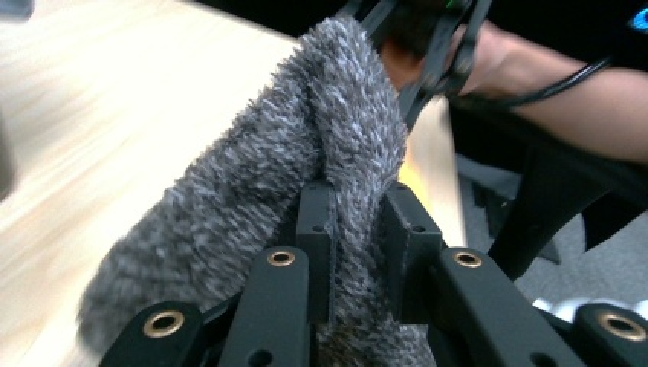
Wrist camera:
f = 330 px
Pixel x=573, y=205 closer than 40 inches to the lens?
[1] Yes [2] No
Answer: [1] Yes
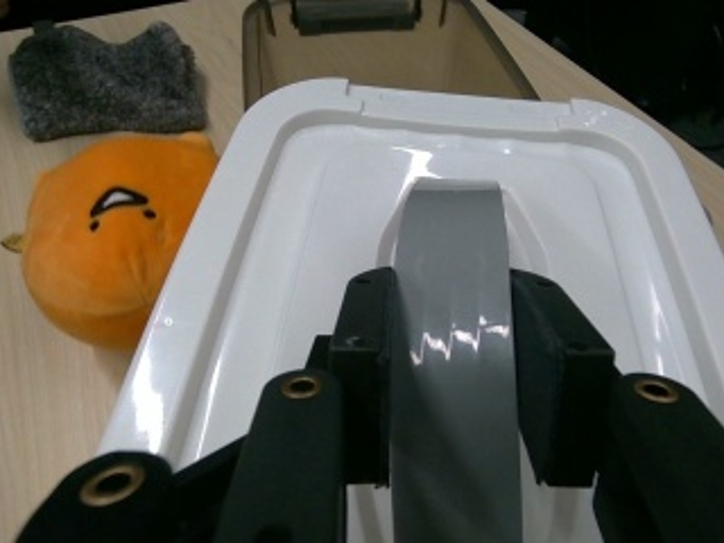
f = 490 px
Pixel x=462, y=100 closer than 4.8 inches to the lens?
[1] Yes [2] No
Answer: [2] No
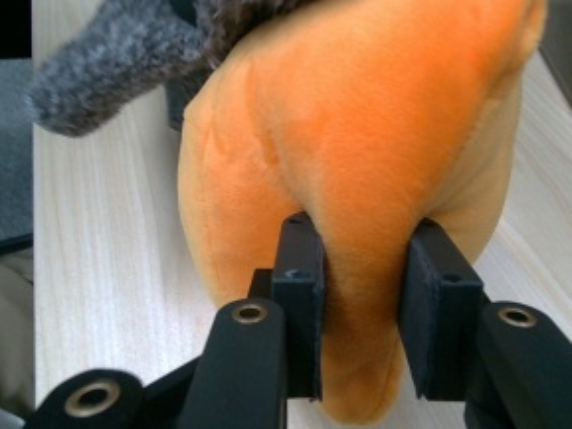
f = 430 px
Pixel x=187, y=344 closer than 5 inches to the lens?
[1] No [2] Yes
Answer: [1] No
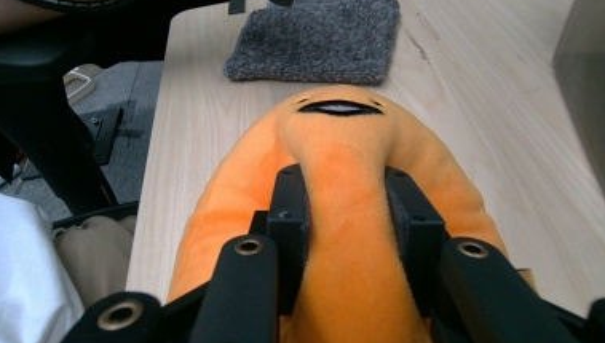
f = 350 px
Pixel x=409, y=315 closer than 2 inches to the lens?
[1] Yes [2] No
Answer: [2] No
